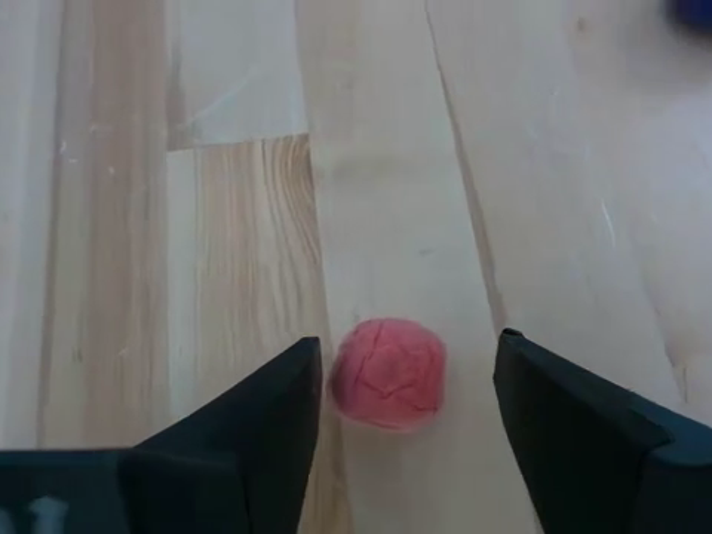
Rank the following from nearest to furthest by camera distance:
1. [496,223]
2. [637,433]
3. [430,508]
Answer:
[637,433], [430,508], [496,223]

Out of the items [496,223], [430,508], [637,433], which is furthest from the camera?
[496,223]

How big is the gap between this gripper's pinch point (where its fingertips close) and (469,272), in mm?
36

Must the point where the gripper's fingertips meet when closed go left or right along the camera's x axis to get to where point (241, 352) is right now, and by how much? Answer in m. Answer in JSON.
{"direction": "left", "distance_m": 0.042}

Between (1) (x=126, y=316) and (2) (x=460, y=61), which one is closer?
(1) (x=126, y=316)

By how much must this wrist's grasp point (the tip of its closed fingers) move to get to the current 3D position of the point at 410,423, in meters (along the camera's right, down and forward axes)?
(0.001, 0.014, -0.006)

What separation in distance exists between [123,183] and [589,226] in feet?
0.45

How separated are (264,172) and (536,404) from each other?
0.10m

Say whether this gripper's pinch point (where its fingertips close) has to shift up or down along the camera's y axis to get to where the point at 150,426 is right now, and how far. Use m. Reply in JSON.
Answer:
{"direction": "down", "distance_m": 0.021}

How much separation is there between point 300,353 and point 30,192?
0.11 metres

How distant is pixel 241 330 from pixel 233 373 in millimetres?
11

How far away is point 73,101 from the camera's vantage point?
6.09 inches

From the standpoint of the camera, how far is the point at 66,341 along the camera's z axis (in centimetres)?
13.1

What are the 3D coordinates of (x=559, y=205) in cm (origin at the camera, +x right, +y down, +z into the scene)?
(5.8, -1.8, 13.7)

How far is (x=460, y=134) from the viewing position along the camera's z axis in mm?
145

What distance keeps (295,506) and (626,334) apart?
0.10m

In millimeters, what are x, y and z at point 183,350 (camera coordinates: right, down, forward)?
(-46, 23, 129)

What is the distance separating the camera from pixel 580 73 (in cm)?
15.0

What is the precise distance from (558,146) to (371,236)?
63 mm

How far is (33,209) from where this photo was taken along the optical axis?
0.471ft

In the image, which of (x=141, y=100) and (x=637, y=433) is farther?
(x=141, y=100)

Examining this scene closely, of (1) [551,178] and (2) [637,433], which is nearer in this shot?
(2) [637,433]

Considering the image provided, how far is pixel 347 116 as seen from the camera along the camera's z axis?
14.9cm

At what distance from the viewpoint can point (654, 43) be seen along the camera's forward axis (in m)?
0.15

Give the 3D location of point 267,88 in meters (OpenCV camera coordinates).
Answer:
(-0.028, -0.057, 0.153)

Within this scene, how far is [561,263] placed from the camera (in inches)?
5.18

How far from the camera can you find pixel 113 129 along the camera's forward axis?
151 mm
